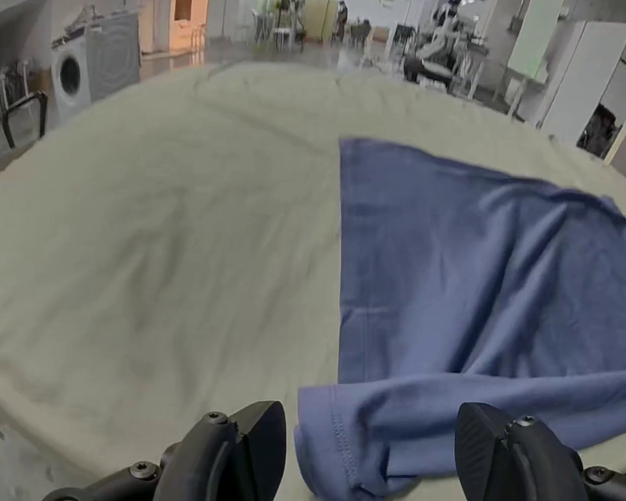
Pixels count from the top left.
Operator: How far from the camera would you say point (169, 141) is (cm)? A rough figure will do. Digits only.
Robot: 38
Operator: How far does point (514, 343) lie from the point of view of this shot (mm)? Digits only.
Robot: 173
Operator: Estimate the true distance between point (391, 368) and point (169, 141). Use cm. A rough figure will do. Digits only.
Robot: 41
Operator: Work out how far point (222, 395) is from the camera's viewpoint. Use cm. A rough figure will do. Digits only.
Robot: 15
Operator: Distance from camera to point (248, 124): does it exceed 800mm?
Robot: no
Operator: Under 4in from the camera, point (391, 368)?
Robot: no
